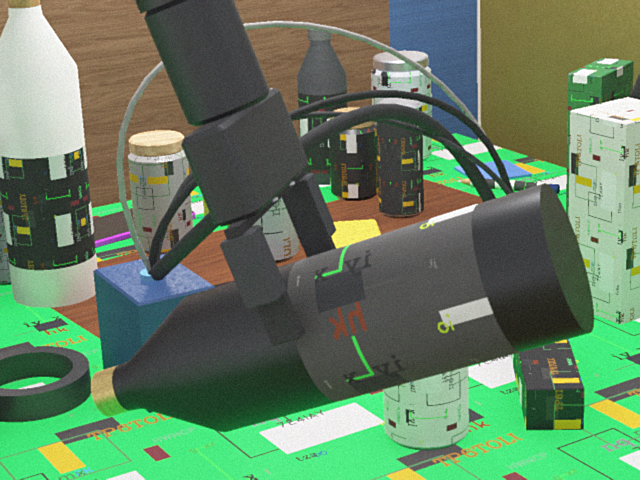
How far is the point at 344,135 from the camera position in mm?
1642

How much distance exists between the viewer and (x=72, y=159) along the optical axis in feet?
4.416

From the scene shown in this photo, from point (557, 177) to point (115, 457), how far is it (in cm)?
84.5

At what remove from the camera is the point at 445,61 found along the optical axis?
289.8 centimetres

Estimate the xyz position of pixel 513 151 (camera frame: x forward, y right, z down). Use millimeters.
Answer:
(1943, 274, -125)

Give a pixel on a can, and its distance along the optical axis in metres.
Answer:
[400,167], 1.575 metres

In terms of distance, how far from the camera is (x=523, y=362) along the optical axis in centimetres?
111.4

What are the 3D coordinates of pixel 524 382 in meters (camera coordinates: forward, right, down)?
(1.082, 0.161, 0.112)

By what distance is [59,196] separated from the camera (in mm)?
1345

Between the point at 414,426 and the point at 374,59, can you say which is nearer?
the point at 414,426

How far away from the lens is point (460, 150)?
4.166ft

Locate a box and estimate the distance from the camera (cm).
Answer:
[608,203], 124.8 cm

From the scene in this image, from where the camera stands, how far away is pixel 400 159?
1572 mm

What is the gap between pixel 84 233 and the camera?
1.376 metres

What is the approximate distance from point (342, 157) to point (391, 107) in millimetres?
491

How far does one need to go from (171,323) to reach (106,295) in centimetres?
35.5

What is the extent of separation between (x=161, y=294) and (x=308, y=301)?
0.359 meters

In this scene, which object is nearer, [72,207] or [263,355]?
[263,355]

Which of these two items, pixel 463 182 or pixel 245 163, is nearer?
pixel 245 163
